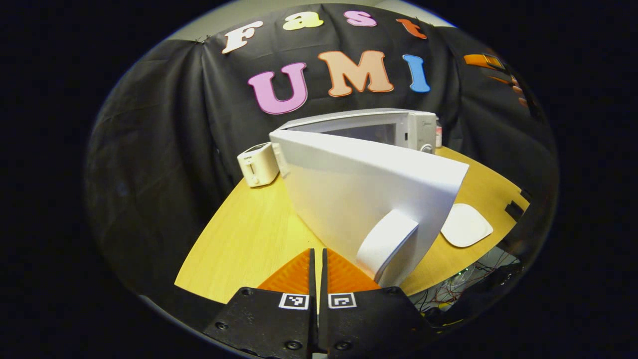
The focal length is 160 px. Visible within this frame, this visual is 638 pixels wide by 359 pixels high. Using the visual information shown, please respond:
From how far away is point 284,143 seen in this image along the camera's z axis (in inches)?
9.69

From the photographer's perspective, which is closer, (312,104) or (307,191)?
(307,191)

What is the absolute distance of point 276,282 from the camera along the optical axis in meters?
0.08

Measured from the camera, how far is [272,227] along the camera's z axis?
371 millimetres

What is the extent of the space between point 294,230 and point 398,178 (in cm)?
30.6

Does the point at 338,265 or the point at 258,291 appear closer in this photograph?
the point at 258,291

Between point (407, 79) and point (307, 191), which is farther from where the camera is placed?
point (407, 79)

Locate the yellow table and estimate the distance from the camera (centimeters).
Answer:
[248, 234], 35.6 centimeters

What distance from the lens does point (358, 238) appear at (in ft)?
0.54

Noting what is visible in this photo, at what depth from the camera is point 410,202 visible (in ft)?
0.30

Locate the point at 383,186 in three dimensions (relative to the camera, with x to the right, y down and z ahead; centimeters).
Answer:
(4.7, 0.3, 10.9)

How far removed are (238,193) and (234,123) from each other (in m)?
0.44

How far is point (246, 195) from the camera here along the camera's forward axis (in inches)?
21.97

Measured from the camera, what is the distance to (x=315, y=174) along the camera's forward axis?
19.6 centimetres

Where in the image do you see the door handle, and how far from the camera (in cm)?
(386, 245), 9.4 cm

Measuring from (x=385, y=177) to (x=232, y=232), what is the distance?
0.42m

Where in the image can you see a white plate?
[466,225]

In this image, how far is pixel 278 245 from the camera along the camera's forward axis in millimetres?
313

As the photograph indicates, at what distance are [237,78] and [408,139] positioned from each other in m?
0.85

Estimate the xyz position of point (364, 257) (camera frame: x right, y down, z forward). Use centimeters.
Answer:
(3.4, 6.3, 10.4)
